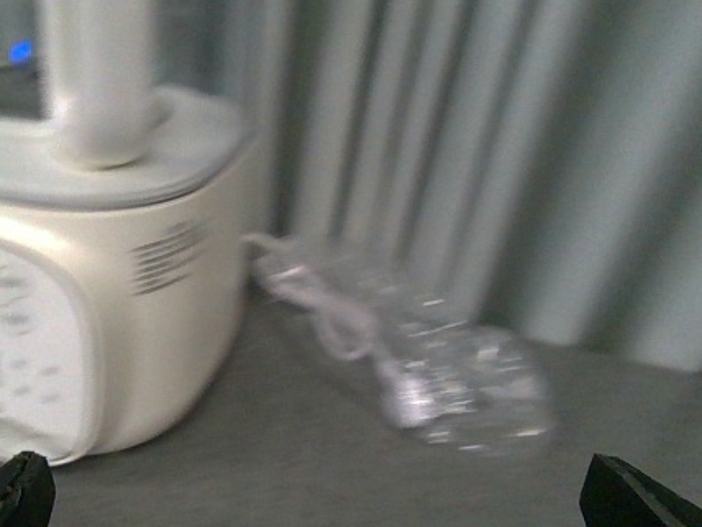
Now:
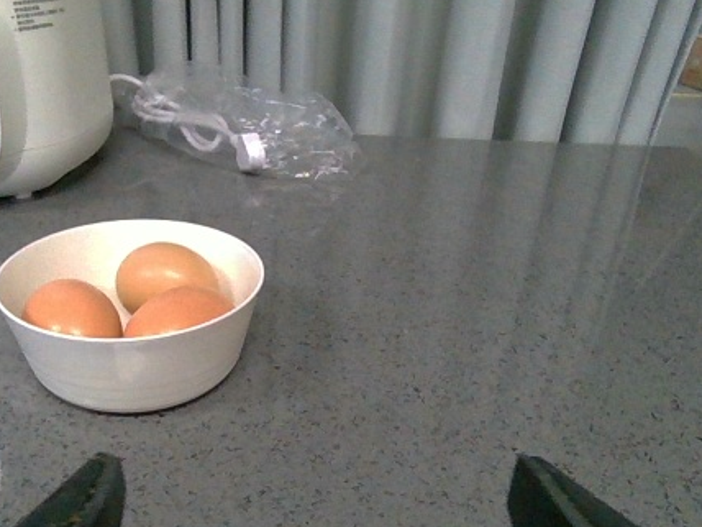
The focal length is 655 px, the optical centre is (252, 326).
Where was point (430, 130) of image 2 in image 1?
[623, 344]
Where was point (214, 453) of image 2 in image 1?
out of view
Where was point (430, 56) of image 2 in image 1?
[646, 263]
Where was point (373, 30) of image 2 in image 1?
[580, 227]
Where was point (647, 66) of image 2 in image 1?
out of view
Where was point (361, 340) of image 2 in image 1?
out of view
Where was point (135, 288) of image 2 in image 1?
out of view
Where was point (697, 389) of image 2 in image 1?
out of view
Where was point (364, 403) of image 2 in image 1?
out of view
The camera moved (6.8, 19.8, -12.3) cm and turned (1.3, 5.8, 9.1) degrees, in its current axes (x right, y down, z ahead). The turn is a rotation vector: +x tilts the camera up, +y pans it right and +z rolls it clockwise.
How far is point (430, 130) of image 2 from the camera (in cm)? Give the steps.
In image 1: (623, 344)
Lens distortion: small
With the camera's turn undone = (623, 344) rotated by (-1.3, -5.8, -9.1) degrees = (540, 307)
Parallax in y = 307 − 130 = 177 px
Pixels from centre = 307 − 326 = -19 px
Depth = (focal length × move down − pixels from centre × move ahead) / parallax = (655 × 19.8 − (-19) × (-12.3)) / 177 = (12969 − 233.7) / 177 = 12735.3 / 177 = 72.0 cm
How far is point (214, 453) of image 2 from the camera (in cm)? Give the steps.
In image 1: out of view, so can't triangulate
Depth by eye ≈ 26.1 cm
